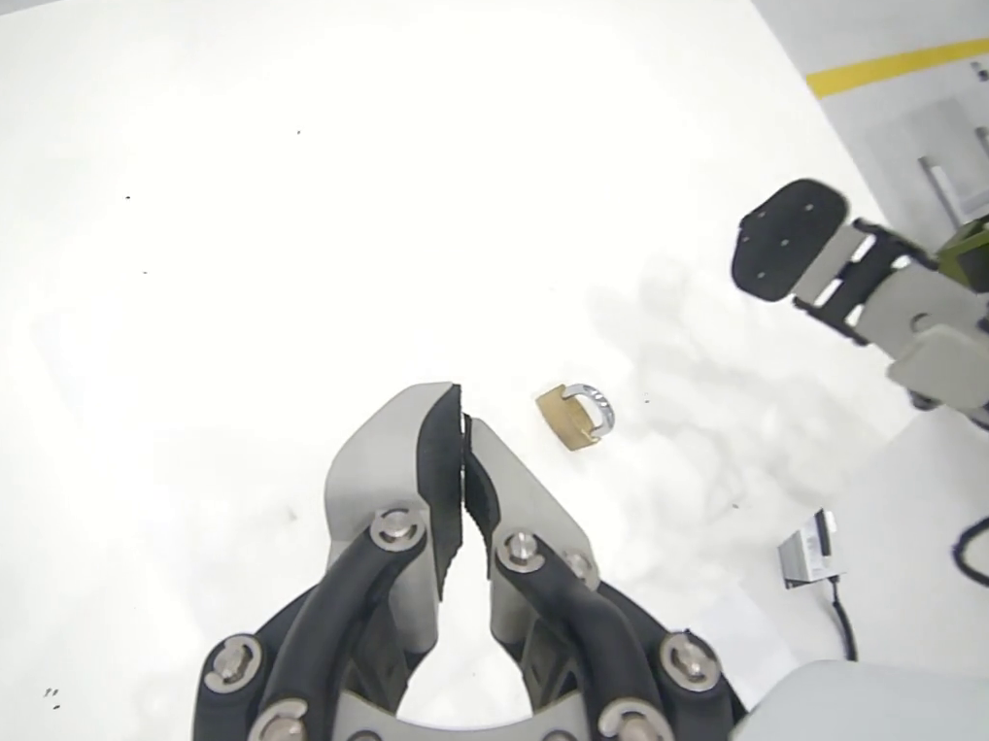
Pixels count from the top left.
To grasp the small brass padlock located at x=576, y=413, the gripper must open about 4.4 centimeters.
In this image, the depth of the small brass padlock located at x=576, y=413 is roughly 31.9 centimeters.
